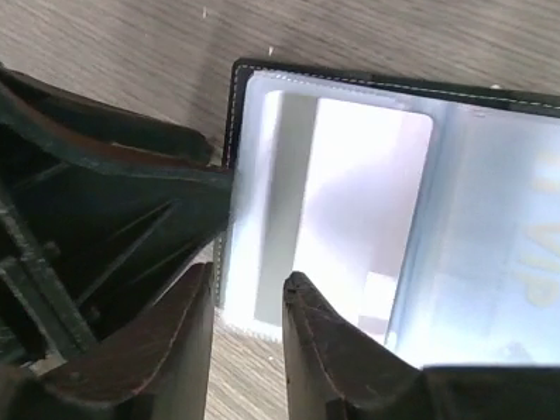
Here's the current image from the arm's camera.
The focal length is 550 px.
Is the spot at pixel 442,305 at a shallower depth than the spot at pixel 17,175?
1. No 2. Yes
1.
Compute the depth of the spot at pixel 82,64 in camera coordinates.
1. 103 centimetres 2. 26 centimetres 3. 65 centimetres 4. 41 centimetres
2.
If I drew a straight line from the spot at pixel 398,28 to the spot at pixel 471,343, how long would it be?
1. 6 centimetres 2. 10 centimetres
2.
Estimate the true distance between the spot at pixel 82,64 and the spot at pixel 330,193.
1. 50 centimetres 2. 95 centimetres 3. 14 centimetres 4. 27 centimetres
3.
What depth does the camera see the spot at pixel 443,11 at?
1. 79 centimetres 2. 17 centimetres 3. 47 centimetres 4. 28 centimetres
2.
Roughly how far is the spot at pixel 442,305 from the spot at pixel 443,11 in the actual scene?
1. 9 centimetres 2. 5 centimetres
1.
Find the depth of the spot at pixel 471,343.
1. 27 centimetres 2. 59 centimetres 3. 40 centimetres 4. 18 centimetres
4.
